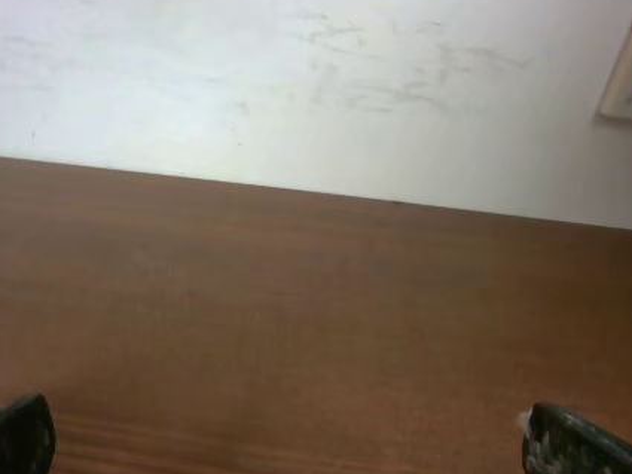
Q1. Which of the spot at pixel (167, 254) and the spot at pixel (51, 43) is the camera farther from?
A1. the spot at pixel (51, 43)

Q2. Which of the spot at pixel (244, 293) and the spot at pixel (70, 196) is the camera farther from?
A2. the spot at pixel (70, 196)

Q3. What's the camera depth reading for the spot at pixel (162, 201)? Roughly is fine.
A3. approximately 22 inches

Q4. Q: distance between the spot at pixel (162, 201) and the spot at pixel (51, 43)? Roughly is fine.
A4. approximately 9 inches

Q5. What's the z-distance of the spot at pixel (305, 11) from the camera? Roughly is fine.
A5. approximately 21 inches

